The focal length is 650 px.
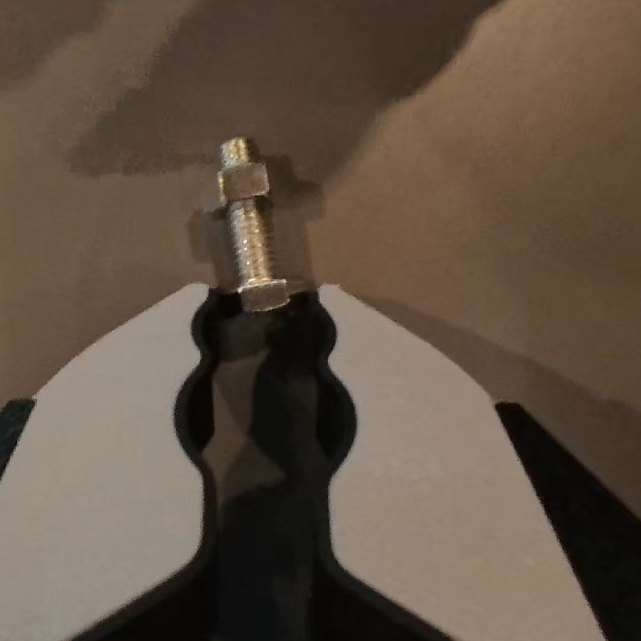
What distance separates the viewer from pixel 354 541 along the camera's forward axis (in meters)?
0.074

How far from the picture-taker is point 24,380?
142 mm

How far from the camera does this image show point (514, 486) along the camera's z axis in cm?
8.4

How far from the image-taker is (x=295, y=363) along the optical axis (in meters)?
0.149

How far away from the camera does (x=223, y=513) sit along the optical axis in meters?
0.146

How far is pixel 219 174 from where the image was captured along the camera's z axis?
13.9 centimetres

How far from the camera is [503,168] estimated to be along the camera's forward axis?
0.157 m
